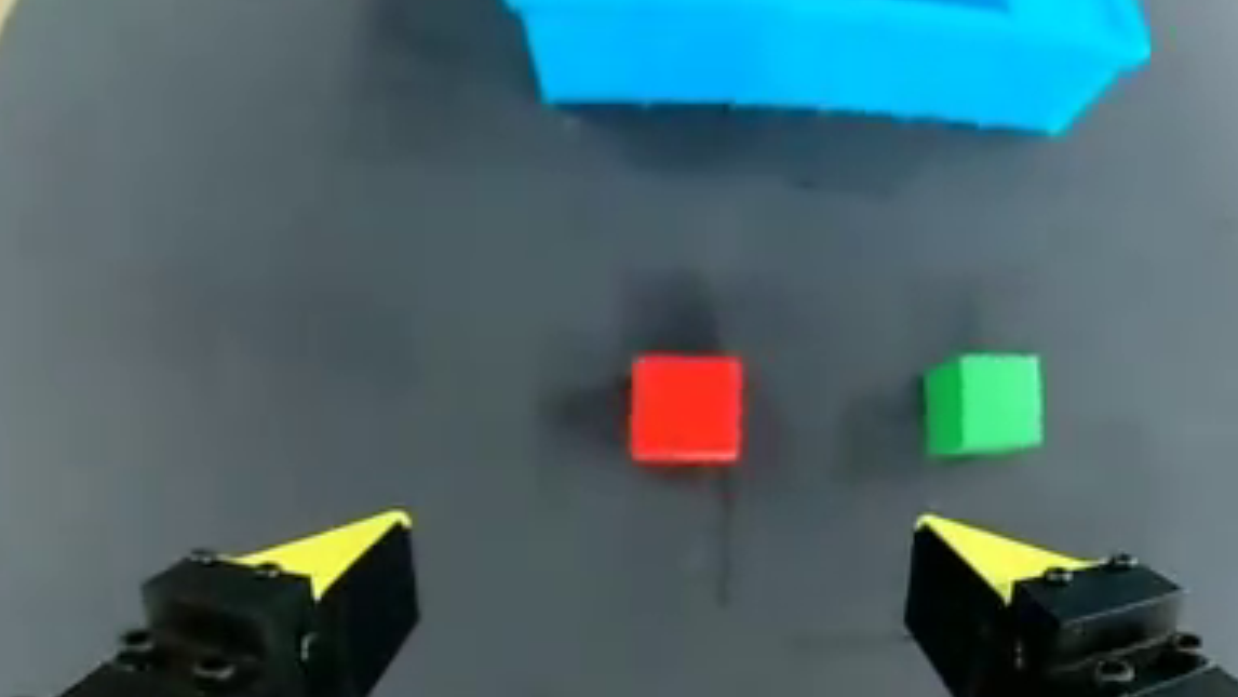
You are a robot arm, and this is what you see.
When the small red cube at pixel <688, 410> is spotted before the small green cube at pixel <986, 406> during a straight side-to-side glance across the photo, toward which side, right or left, is the glance moving?
right

With image x growing to the right, if the target is the small red cube at pixel <688, 410> and the gripper is at the small green cube at pixel <986, 406>, is the error (target x minus gripper x) negative or positive?
negative

Centered and lined up on top of the small red cube at pixel <688, 410>, would the open blue plastic box at pixel <811, 50> extend past both ends of it?
yes

